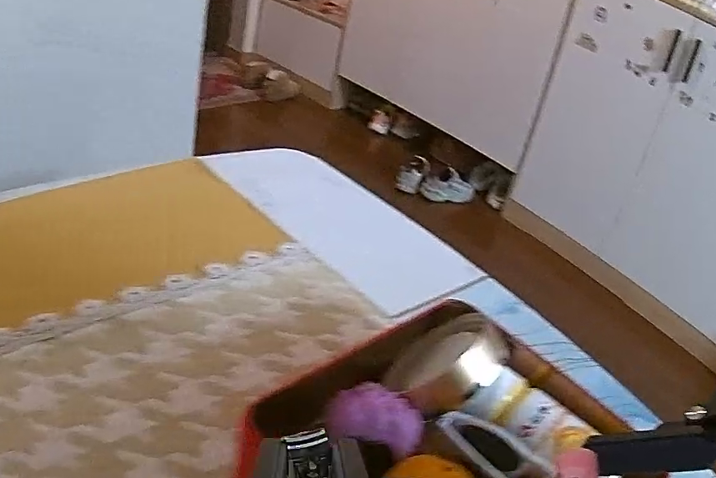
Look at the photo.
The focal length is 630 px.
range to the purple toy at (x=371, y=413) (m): 0.320
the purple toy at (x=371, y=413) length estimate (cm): 5.2
